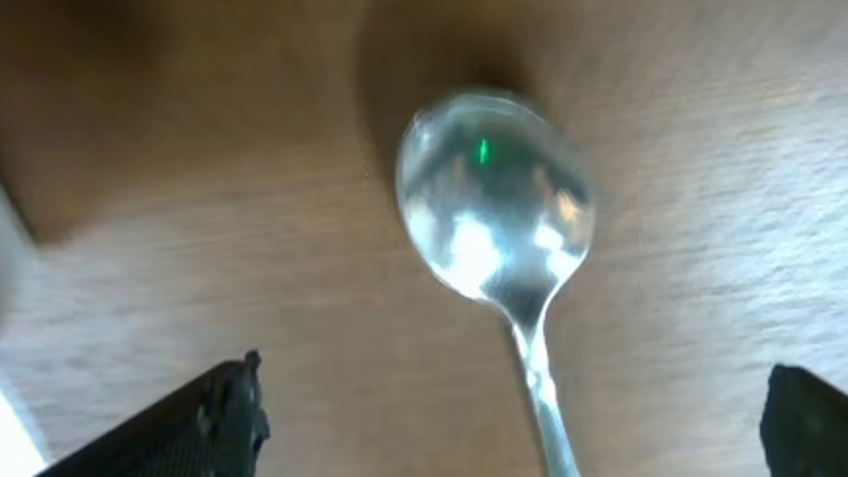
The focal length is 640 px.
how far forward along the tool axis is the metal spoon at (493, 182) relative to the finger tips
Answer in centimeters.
4.6
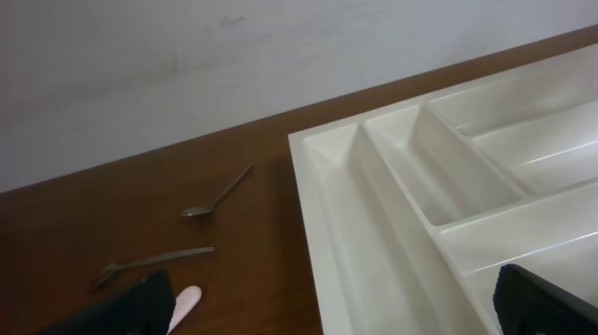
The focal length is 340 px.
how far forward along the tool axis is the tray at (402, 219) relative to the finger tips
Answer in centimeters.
17.9
